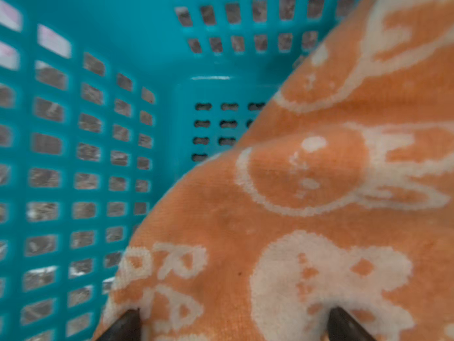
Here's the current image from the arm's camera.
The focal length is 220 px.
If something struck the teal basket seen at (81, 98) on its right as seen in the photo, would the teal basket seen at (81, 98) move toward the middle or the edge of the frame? the edge
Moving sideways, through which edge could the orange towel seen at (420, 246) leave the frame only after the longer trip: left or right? left
